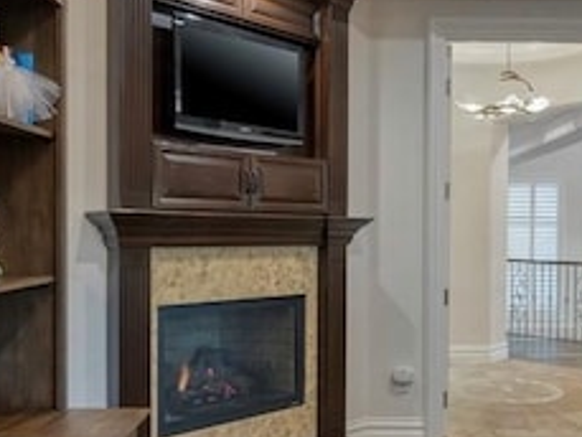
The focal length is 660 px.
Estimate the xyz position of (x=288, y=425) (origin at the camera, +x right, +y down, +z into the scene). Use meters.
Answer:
(0.00, 1.07, 3.34)

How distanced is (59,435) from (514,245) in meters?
9.92

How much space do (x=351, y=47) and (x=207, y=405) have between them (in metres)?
2.10

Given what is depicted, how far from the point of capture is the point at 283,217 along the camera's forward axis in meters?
3.27

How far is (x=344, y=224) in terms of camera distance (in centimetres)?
349

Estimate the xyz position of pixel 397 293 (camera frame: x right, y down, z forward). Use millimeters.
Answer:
(640, 451, 3840)

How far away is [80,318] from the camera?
275 cm

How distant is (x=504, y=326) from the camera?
6850 millimetres

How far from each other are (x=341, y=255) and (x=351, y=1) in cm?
138

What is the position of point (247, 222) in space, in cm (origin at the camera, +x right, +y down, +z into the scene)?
(-19, 3, 316)

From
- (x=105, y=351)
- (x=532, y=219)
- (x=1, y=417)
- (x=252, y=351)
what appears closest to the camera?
(x=1, y=417)

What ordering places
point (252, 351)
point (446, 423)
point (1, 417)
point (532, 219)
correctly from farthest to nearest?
point (532, 219) → point (446, 423) → point (252, 351) → point (1, 417)

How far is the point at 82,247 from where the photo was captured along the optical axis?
109 inches

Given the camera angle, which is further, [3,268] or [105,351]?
[105,351]

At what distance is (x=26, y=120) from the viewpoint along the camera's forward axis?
1934 mm

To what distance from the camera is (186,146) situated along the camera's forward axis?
9.95 feet

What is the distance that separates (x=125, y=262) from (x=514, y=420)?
9.84 feet

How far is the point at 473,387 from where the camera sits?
17.7 ft

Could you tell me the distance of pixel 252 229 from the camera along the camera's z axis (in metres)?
3.19

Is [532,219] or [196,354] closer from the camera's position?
[196,354]

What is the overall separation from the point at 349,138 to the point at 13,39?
2.00 m

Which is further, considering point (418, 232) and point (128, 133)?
point (418, 232)

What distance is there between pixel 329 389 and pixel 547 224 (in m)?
8.32
